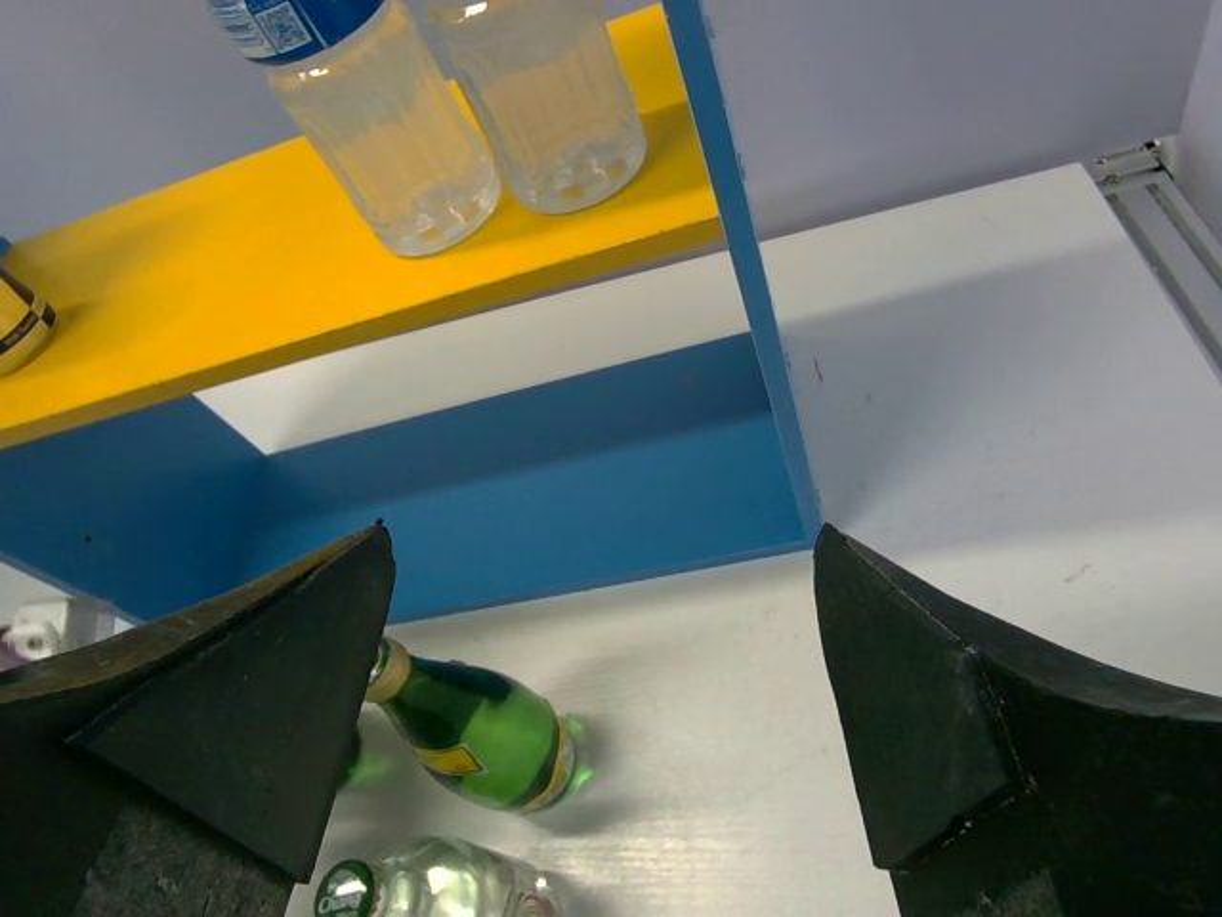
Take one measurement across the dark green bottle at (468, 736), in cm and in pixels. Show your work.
True span ~ 6.3 cm
Edge pixels: (450, 790), (490, 672)
Span in pixels = sqrt((490 - 450)**2 + (790 - 672)**2) = 125 px
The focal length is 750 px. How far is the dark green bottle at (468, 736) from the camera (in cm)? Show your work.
Depth = focal length * true span / span in pixels = 750 * 6.3 / 125 = 37.8 cm
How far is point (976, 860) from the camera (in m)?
0.079
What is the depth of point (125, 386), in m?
0.359
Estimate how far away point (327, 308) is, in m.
0.341
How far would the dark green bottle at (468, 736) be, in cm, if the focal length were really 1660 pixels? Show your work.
Depth = focal length * true span / span in pixels = 1660 * 6.3 / 125 = 83.7 cm
